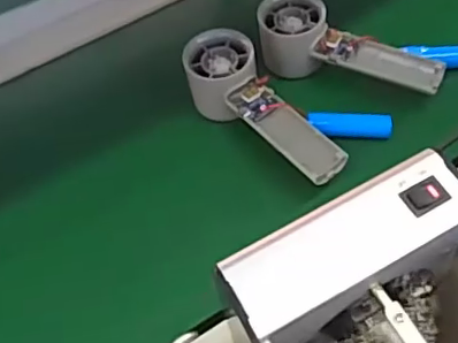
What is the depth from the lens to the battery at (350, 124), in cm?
51.4
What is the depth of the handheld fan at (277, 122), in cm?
50.4
